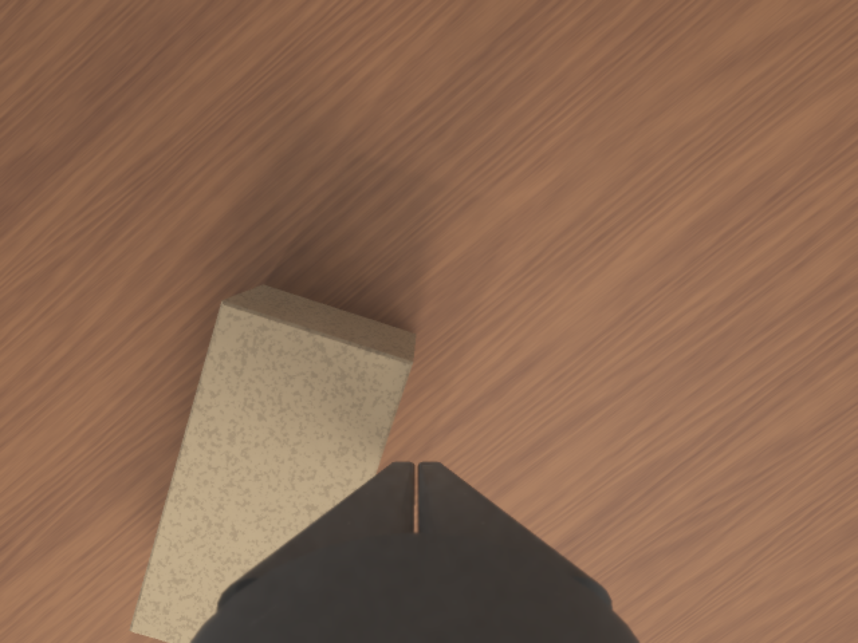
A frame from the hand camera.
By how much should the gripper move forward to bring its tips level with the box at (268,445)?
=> 1.1 centimetres
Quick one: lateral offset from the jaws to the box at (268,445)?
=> Left: 3.9 centimetres
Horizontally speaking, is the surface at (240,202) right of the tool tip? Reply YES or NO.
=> NO
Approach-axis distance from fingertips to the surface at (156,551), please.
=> 1.1 centimetres
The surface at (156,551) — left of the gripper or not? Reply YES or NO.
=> YES
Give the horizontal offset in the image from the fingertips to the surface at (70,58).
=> Left: 10.5 centimetres
